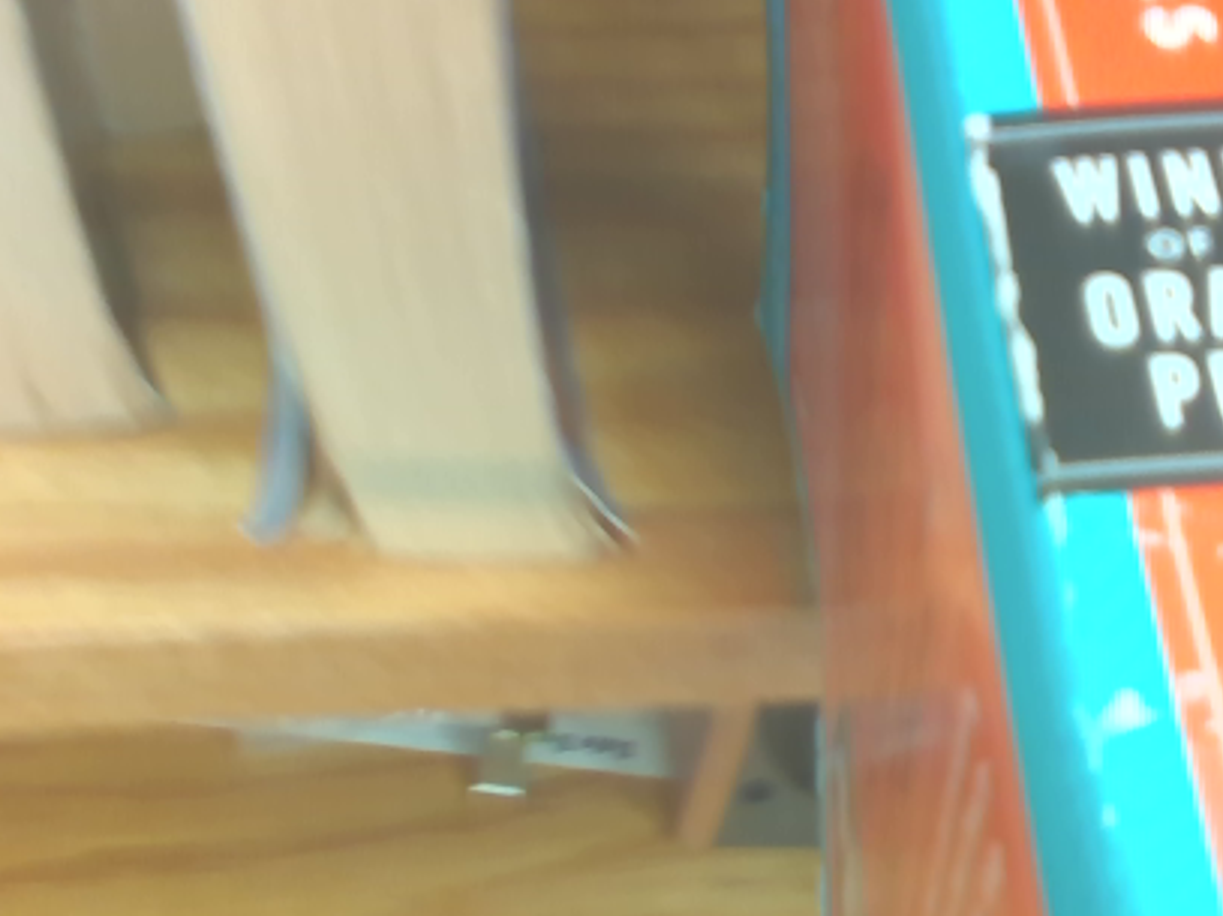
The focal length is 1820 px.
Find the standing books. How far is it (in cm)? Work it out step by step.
Location: (374, 217)
Opposite edges: (250, 260), (527, 205)
Size in the image = sqrt((527 - 250)**2 + (260 - 205)**2) = 282 px
Actual size ~ 2.9 cm
Depth = focal length * actual size / size in the image = 1820 * 2.9 / 282 = 18.7 cm
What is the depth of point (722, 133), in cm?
26.7
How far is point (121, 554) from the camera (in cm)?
20.7
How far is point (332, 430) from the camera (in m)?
0.199
